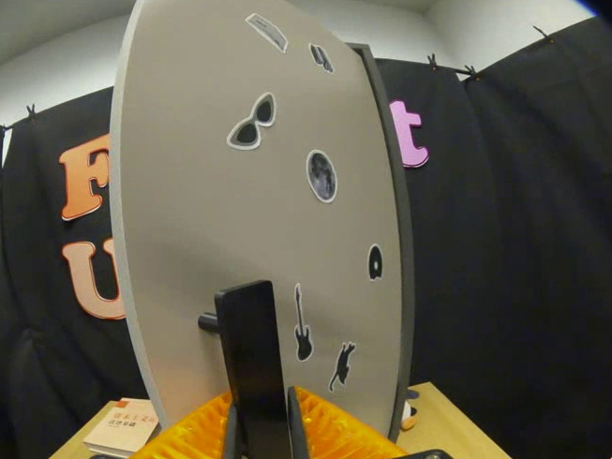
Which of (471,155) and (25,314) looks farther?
(471,155)

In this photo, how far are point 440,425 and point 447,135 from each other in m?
1.126

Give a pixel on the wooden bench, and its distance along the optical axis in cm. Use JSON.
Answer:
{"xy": [463, 447], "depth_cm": 47.4}

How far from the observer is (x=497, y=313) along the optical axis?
3.378 feet

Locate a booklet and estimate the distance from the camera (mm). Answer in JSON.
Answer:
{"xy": [124, 426], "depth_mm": 488}

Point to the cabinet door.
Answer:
[219,195]

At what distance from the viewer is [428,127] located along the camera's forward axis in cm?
106.4

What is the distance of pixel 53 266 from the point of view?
728mm

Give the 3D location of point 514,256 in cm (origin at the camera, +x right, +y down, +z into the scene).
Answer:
(83.3, 8.9, 100.7)

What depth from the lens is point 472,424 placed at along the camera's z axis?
559 millimetres

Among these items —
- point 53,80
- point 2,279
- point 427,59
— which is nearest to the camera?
point 2,279

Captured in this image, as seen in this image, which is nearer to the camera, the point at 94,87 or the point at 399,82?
the point at 94,87

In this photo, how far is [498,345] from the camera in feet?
3.352

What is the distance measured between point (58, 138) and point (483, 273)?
1644 mm

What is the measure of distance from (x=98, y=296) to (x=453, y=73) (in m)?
1.699

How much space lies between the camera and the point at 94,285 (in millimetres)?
743

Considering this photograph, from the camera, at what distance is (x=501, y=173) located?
41.02 inches

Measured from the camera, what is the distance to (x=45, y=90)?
0.788m

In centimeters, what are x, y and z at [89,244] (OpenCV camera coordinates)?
(-63.9, 3.6, 75.0)

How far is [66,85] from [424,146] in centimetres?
141.6
